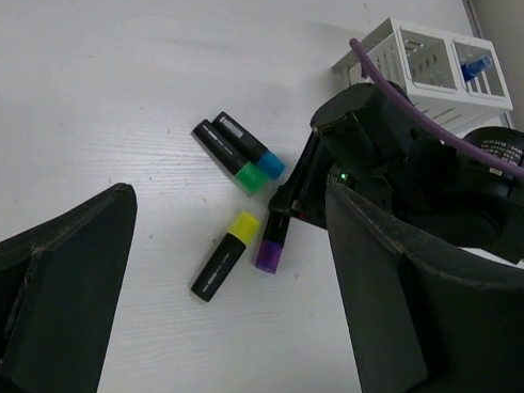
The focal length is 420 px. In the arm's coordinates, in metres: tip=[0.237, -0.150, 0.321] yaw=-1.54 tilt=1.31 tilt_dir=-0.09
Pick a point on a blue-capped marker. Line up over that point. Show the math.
Blue-capped marker: at (255, 151)
Going straight down, the gripper lands at: (115, 274)
Offset right in the image ≈ 0.146 m
Offset up in the image ≈ 0.147 m
Image right, in the arm's axes = (cos(yaw), sin(yaw)) = (cos(-1.54), sin(-1.54)) = (0.031, -1.000)
Image up, in the arm's axes = (-sin(yaw), cos(yaw)) = (1.000, 0.031)
Move = offset right × image right + offset up × image up = 0.146 × (0.031, -1.000) + 0.147 × (1.000, 0.031) = (0.152, -0.141) m
Target = tip + move = (0.237, -0.150) + (0.152, -0.141) = (0.389, -0.291) m
Length of the move = √(0.152² + (-0.141)²) = 0.207 m
Lined up before moving (within 0.02 m)? 0.207 ≥ 0.02, so no
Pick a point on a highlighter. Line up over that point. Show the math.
Highlighter: at (243, 230)
Going straight down, the gripper lands at: (115, 274)
Offset right in the image ≈ 0.132 m
Offset up in the image ≈ 0.051 m
Image right, in the arm's axes = (cos(yaw), sin(yaw)) = (cos(-1.54), sin(-1.54)) = (0.031, -1.000)
Image up, in the arm's axes = (-sin(yaw), cos(yaw)) = (1.000, 0.031)
Move = offset right × image right + offset up × image up = 0.132 × (0.031, -1.000) + 0.051 × (1.000, 0.031) = (0.055, -0.130) m
Target = tip + move = (0.237, -0.150) + (0.055, -0.130) = (0.292, -0.280) m
Length of the move = √(0.055² + (-0.130)²) = 0.141 m
Lined up before moving (within 0.02 m)? 0.141 ≥ 0.02, so no
